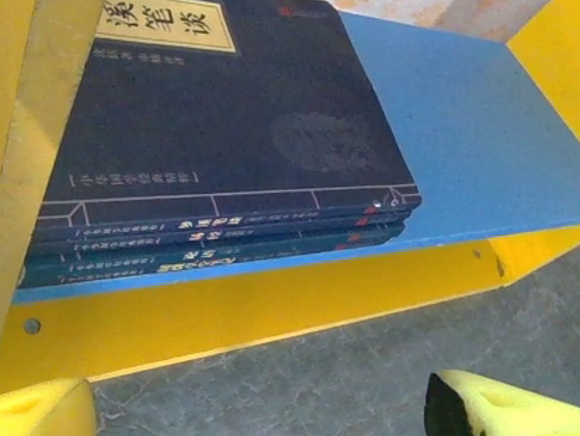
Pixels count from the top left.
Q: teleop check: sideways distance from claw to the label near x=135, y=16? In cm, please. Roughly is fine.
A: Left: 6 centimetres.
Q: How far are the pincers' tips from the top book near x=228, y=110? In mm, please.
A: 162 millimetres.
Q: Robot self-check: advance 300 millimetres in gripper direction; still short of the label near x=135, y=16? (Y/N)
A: N.
